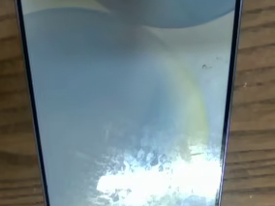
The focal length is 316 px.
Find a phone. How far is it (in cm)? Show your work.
Location: (132, 103)
Opposite edges: (33, 115), (230, 115)
Size in pixels = 230 - 33 = 197 px
True size ≈ 7.7 cm
Distance from the camera = focal length × true size / size in pixels = 316 × 7.7 / 197 = 12.4 cm
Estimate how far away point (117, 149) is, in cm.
12.7
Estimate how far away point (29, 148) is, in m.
0.133
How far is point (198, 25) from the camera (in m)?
0.108
